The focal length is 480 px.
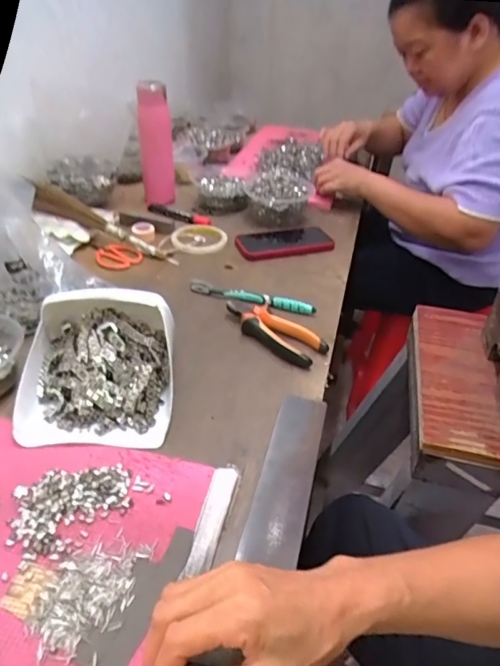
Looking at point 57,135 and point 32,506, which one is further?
point 57,135

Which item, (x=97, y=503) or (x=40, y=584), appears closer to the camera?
(x=40, y=584)

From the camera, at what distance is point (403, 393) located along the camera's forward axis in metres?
0.824

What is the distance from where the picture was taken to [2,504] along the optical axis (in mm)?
406

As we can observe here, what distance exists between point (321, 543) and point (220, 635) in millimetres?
315

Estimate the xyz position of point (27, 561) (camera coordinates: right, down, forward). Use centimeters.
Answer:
(-17.2, 17.6, 36.9)

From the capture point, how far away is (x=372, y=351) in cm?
141.7

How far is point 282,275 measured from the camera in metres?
0.754

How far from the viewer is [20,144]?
0.889 m

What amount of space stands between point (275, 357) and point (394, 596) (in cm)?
32.2

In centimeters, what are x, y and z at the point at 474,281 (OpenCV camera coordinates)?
(52.1, -12.0, 111.0)

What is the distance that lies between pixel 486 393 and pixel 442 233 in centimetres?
45.2

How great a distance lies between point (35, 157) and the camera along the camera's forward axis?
908 millimetres

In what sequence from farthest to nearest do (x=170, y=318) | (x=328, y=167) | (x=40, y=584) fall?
(x=328, y=167) > (x=170, y=318) > (x=40, y=584)

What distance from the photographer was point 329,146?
1106 millimetres

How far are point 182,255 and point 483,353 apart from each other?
0.487 meters

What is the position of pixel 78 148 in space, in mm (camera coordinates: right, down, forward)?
(-320, -344, 892)

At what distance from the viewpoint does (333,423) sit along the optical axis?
149.7cm

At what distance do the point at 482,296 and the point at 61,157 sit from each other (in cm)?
96.8

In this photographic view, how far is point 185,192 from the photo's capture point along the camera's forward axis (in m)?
1.005

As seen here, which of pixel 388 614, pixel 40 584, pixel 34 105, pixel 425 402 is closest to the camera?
pixel 388 614

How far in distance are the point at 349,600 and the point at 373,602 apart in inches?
0.66

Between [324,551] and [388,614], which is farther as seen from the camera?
[324,551]
